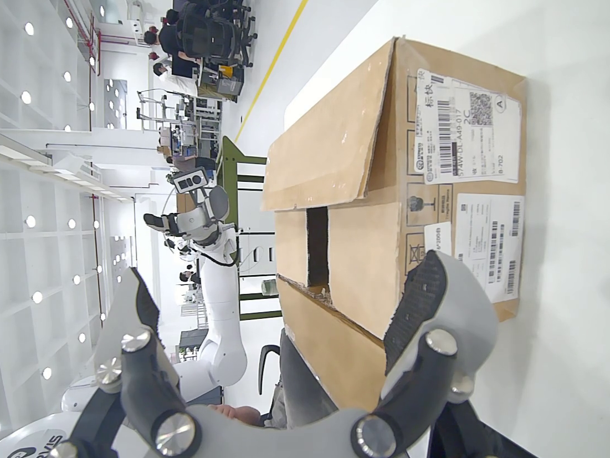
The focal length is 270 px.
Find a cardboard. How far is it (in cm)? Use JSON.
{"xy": [348, 157], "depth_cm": 22.6}
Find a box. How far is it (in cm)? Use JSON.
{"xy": [350, 196], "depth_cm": 21.5}
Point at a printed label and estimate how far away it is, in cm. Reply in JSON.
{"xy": [488, 224], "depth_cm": 22.9}
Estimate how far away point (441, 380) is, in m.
0.065
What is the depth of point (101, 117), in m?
5.999
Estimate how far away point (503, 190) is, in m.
0.230
